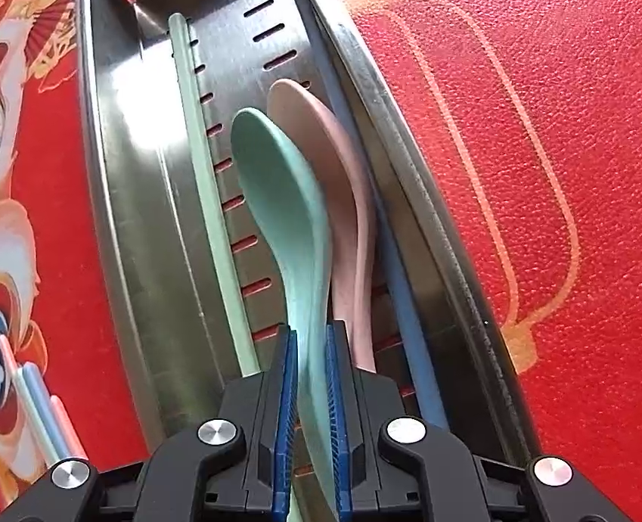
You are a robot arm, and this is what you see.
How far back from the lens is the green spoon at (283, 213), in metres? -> 0.13m
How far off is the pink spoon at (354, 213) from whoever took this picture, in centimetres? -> 12cm
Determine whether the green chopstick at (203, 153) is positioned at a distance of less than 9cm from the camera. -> No
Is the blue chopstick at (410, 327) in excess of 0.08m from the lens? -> Yes
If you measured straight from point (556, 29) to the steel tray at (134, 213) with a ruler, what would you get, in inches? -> 6in
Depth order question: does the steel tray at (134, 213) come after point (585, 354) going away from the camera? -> Yes
